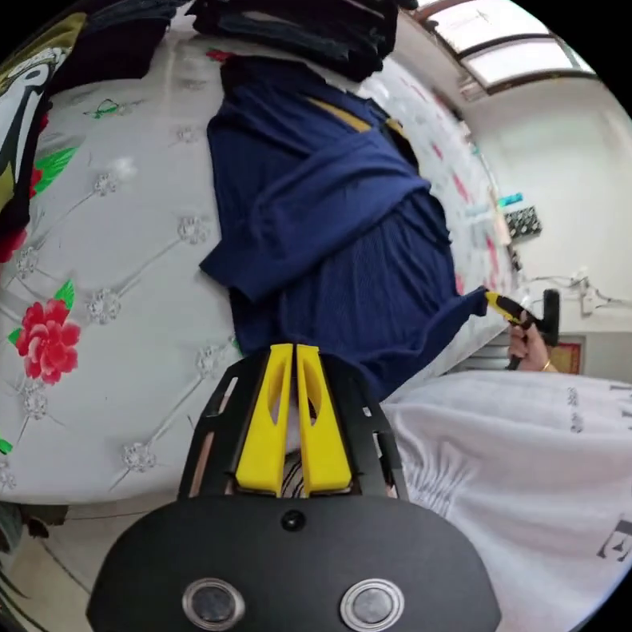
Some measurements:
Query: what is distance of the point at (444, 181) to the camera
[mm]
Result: 715 millimetres.
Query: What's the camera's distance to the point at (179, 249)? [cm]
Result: 22.3 centimetres.
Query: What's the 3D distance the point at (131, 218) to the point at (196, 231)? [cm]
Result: 8.2 centimetres.
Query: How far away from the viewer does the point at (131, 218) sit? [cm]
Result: 19.2 centimetres.
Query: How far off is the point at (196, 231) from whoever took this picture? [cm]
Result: 23.6 centimetres.
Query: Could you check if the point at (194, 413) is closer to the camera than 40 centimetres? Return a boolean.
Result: True
